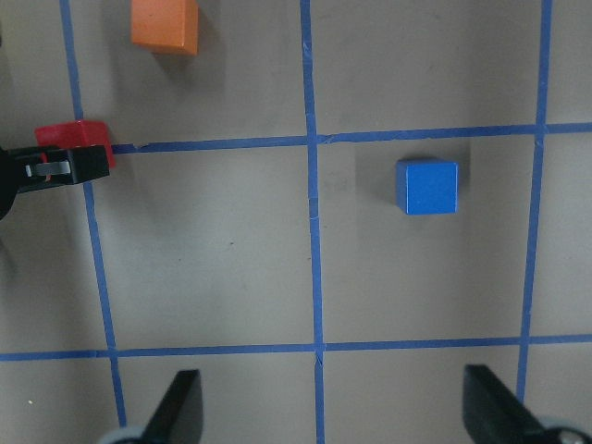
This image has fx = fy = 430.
(1) Across and up/down, how far is the blue block at pixel (x=426, y=180) from where the TCP is pointing? Answer in cm.
Solution: right 10.9, up 7.2
(2) Compute the distance from the fingertips to the red block at pixel (x=80, y=133). Answer in cm. Just the number.
Solution: 35.9
(3) Distance from the jaw tips to the blue block at pixel (x=426, y=180) along the approach axis? Answer in cm. Just the number.
Solution: 25.9
